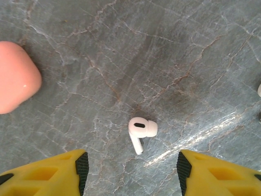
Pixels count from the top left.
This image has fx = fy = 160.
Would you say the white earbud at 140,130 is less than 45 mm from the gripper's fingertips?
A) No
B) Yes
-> B)
